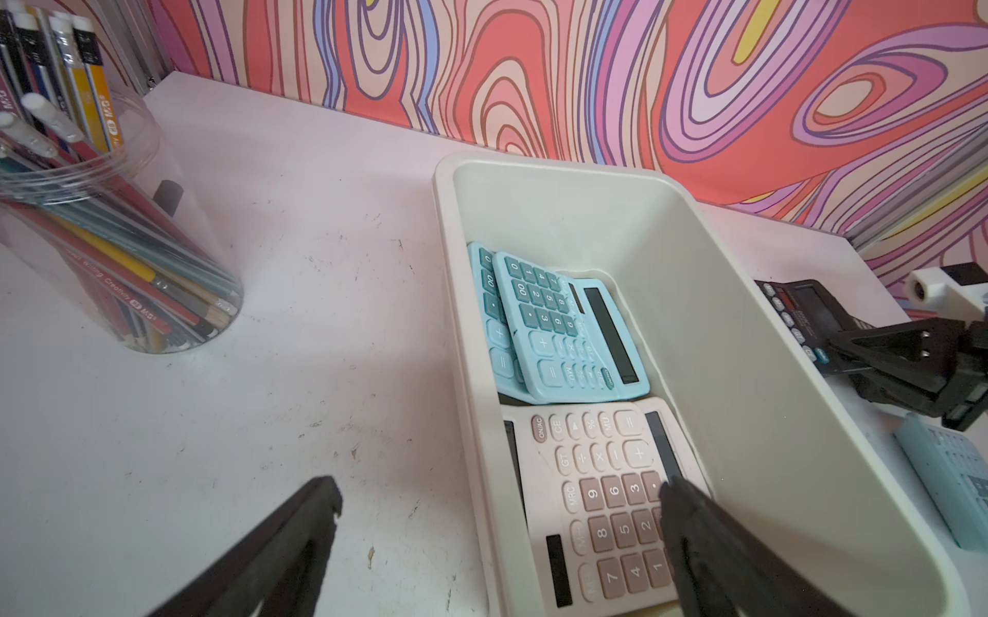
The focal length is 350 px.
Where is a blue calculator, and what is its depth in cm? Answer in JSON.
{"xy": [509, 380], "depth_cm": 23.7}
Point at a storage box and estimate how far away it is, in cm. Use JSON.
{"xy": [612, 223], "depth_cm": 31.7}
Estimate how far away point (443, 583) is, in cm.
22.4
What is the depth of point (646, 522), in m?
0.231
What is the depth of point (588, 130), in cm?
53.5
